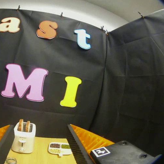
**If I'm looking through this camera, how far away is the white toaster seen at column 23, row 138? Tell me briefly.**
Somewhere near 39.3 centimetres.

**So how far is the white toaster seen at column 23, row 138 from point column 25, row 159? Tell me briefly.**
Close to 13.8 centimetres.

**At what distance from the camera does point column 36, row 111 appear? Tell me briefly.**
Close to 74.3 centimetres.

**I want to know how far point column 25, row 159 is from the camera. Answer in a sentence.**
That's 34.0 centimetres.

